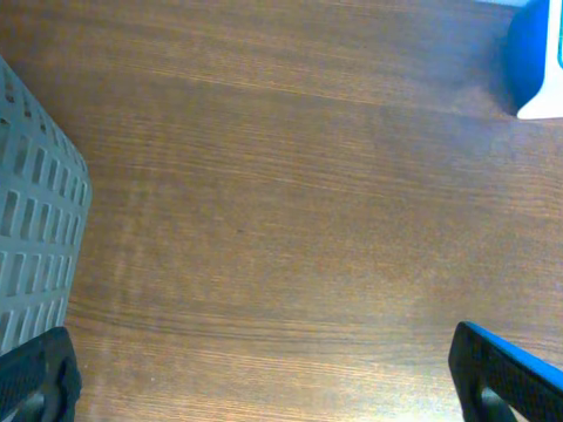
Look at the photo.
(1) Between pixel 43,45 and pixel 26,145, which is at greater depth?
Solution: Pixel 43,45.
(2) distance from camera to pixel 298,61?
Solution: 17.2 inches.
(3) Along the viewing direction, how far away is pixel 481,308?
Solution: 15.8 inches.
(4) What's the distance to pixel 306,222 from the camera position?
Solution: 15.9 inches.
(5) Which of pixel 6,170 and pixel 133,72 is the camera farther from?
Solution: Pixel 133,72.
